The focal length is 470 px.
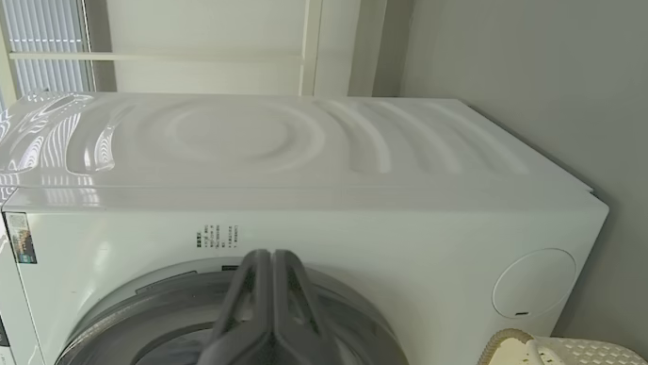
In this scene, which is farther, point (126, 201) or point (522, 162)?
point (522, 162)

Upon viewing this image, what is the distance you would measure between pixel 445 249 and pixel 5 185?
0.484 metres

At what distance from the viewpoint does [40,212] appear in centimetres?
42.5

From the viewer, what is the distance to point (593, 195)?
600mm

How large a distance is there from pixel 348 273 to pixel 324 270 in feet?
0.089

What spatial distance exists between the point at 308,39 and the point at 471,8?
14.51 inches

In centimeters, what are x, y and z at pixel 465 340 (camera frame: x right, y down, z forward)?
(17.5, 19.8, 60.4)

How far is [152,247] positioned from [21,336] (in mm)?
207

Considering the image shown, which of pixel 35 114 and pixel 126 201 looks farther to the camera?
pixel 35 114

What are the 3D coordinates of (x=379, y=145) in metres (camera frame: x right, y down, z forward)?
(0.070, -0.048, 0.623)

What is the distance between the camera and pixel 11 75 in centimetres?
104.7

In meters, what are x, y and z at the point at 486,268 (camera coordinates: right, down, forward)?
(0.181, 0.097, 0.552)

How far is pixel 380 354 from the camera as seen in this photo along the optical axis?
528 mm

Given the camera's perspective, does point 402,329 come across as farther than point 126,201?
Yes

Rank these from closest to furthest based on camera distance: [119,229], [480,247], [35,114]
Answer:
[119,229] < [480,247] < [35,114]

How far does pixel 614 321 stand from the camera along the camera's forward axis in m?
0.569

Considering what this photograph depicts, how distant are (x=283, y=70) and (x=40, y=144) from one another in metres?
0.734

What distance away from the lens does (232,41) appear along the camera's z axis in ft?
3.736

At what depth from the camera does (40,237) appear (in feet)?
1.424

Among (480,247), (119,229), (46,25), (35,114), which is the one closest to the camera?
(119,229)

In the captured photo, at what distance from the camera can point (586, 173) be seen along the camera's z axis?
61.6cm

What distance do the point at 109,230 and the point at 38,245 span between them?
78 millimetres
